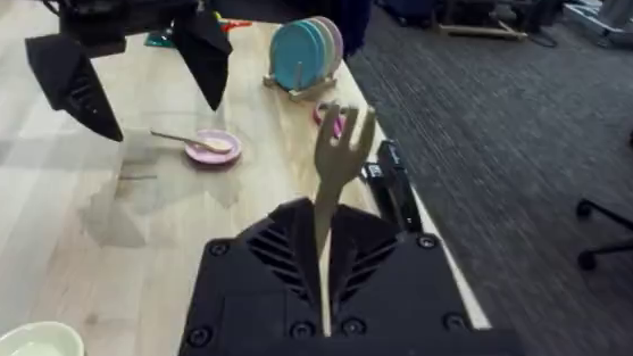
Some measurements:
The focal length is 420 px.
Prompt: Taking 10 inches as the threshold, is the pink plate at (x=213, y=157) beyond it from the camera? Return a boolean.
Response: True

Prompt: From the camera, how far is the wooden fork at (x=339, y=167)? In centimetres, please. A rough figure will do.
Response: 19 centimetres.

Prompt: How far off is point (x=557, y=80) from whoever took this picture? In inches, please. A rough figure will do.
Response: 130 inches.

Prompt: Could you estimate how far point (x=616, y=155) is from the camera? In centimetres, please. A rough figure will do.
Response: 253 centimetres.

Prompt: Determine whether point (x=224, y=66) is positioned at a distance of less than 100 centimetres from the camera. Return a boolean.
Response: True

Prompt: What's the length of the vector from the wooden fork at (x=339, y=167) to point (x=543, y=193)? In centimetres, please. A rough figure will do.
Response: 223 centimetres.

